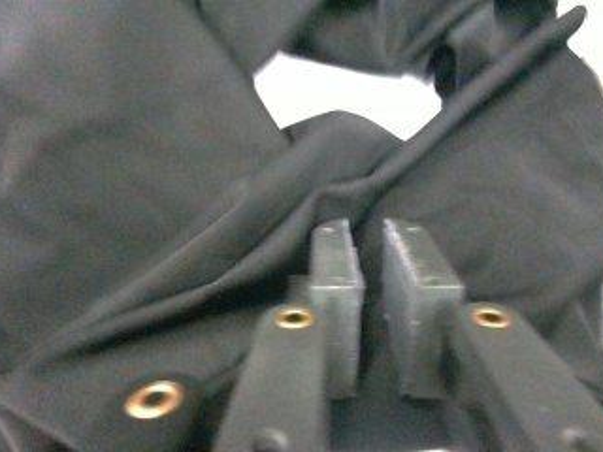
> Report the depth value at the point at <443, 274>. Measure in cm. A rough figure will do. Tell me briefly.
Looking through the camera, the point at <443, 274> is about 8 centimetres away.
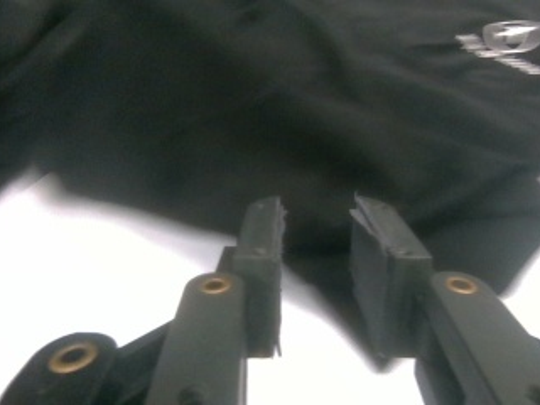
> Report the depth value at the point at <144, 56>. Measure in cm. A rough figure will do. Tell me briefly.
Looking through the camera, the point at <144, 56> is about 19 centimetres away.
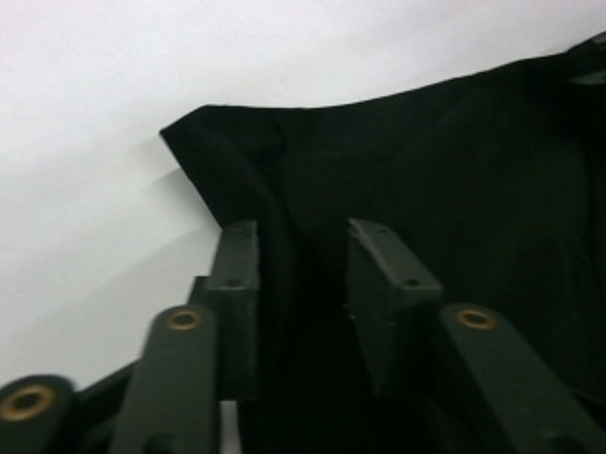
> Report the depth value at the point at <52, 186>. Measure in cm. A rough figure will do. Tell me briefly.
Looking through the camera, the point at <52, 186> is about 11 centimetres away.
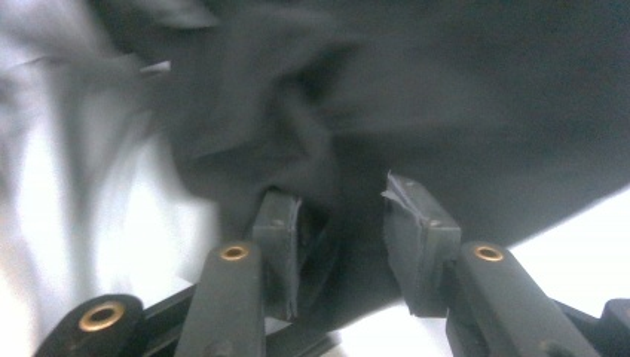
> Report the depth value at the point at <427, 268>. Measure in cm. A rough figure will do. Tell me briefly.
Looking through the camera, the point at <427, 268> is about 7 centimetres away.
